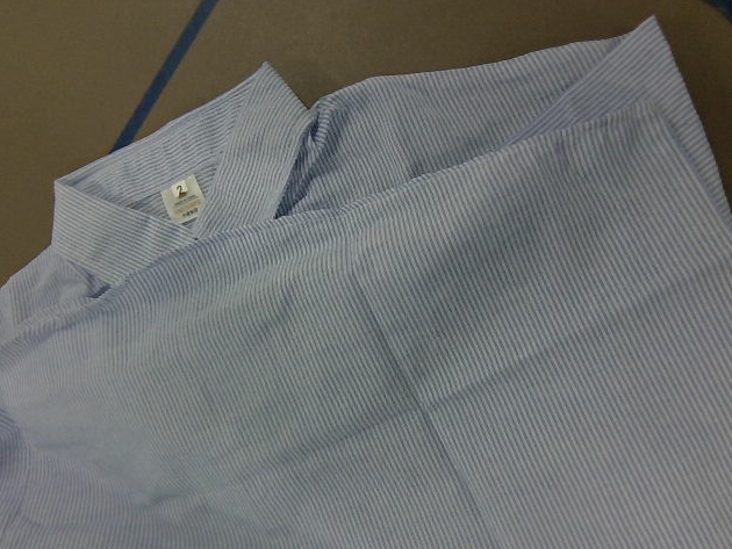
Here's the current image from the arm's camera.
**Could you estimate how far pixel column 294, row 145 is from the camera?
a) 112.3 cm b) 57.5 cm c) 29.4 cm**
c)

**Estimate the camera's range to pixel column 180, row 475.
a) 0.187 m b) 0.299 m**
b)

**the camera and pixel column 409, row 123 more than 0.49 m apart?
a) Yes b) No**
b)

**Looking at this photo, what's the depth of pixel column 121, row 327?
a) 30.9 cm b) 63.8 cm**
a)

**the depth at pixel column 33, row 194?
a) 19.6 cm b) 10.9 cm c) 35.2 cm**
c)

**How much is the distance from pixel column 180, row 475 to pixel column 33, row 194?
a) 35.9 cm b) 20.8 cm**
b)

